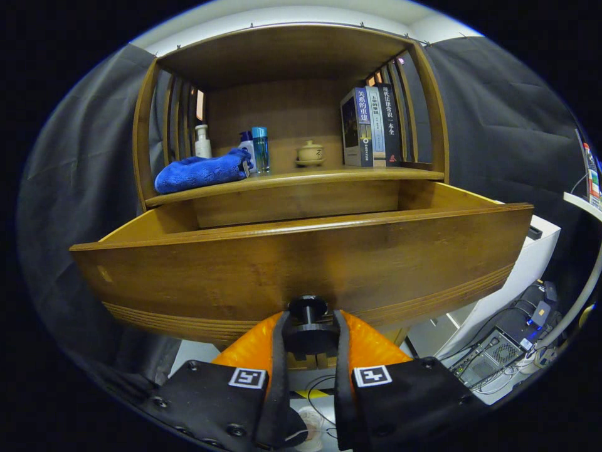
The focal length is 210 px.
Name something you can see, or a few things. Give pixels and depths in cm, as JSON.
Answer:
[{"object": "knob", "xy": [307, 309], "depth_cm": 13.6}]

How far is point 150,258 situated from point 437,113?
0.48m

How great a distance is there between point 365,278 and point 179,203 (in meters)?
0.41

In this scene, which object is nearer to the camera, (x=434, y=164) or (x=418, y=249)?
(x=418, y=249)

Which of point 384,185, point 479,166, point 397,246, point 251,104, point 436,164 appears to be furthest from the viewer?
point 479,166

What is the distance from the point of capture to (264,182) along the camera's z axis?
30.7cm

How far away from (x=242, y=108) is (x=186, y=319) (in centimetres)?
69.0

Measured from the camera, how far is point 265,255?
0.427 feet

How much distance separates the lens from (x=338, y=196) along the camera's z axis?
43.6 cm

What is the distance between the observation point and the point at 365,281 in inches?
5.51

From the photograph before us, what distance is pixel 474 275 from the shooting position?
0.487 feet

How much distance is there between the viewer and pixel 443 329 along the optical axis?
1.503 ft

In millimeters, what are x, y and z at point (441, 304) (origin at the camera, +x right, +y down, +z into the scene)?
(137, 88, 152)

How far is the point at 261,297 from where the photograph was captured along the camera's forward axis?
0.464 ft

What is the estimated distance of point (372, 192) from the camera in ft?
1.43

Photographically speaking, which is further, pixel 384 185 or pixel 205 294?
pixel 384 185

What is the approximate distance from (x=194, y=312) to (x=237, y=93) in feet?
2.40

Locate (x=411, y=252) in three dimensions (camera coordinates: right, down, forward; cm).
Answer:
(8.1, 2.1, 13.3)
